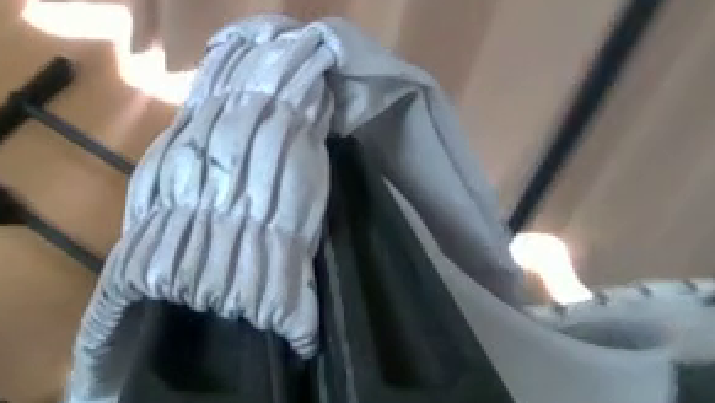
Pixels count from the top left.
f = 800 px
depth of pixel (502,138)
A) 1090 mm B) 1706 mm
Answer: A
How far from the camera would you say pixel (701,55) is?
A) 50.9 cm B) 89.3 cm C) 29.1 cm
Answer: B
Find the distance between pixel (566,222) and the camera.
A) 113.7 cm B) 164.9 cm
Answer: A
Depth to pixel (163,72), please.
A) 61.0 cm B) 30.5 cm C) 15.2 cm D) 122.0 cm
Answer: D
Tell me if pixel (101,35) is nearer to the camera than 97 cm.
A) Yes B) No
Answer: B
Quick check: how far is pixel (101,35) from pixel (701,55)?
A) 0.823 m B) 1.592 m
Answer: A
